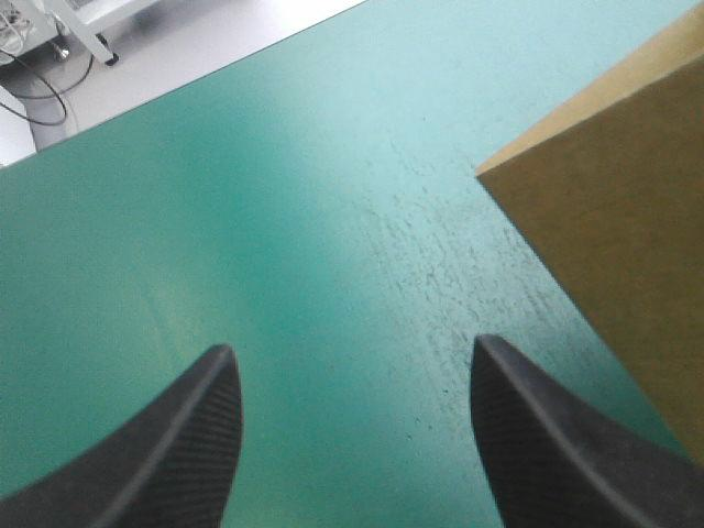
Is the gap between the camera and the spot at pixel x=208, y=238 smaller than 100 centimetres?
a. Yes b. No
a
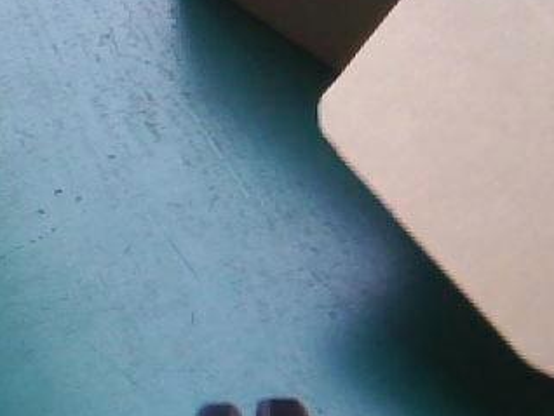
Is the gap between the camera and the spot at pixel x=138, y=32 smaller than 20 centimetres?
a. Yes b. No
b
